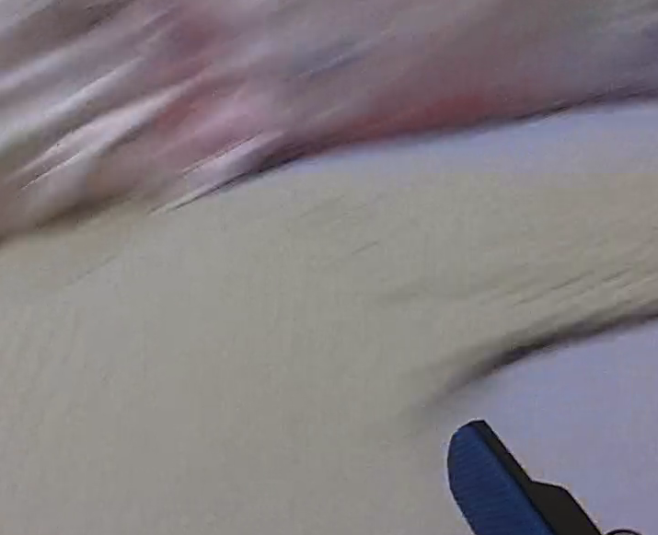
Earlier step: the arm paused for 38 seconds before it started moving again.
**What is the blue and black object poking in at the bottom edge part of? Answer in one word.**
Gripper

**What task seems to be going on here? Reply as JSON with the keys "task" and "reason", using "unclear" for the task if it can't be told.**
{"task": "unclear", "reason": "the view is heavily blurred and nothing is clearly being handled"}

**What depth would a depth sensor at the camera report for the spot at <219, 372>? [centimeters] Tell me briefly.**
Around 24 centimeters.

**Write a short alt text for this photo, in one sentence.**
A motion-blurred view of a beige surface with pale areas, a streaky pinkish patterned area at the top, and a blue and black gripper tip at the lower right.

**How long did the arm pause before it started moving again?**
38 seconds

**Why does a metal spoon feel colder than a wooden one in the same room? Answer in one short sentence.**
Metal conducts heat away from your hand faster than wood does.

